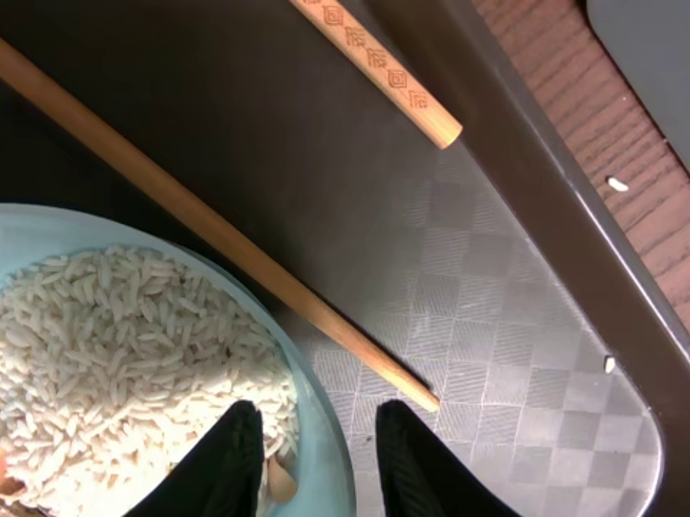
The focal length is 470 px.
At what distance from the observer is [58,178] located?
0.116 metres

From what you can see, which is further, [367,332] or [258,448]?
[367,332]

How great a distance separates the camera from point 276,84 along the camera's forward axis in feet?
0.380

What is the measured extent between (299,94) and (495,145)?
5.1cm

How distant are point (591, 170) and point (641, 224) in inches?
0.87

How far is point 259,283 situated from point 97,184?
0.049m

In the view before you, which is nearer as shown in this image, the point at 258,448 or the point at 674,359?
the point at 258,448

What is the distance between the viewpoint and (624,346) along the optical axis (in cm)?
13.5

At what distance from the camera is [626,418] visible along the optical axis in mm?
143

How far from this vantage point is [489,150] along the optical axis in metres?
0.121

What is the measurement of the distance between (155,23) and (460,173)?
0.279ft

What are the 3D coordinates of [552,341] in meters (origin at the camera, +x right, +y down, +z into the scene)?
(0.058, 0.023, 0.136)

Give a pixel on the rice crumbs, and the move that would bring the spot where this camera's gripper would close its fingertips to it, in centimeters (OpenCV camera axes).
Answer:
(109,345), offset (-5.0, -1.3, 1.5)

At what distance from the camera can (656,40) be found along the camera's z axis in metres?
0.121

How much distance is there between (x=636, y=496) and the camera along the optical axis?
148mm

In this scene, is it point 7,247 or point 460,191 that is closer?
point 7,247

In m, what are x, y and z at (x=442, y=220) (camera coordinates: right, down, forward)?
(0.025, -0.010, 0.126)

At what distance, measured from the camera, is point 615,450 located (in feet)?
0.475
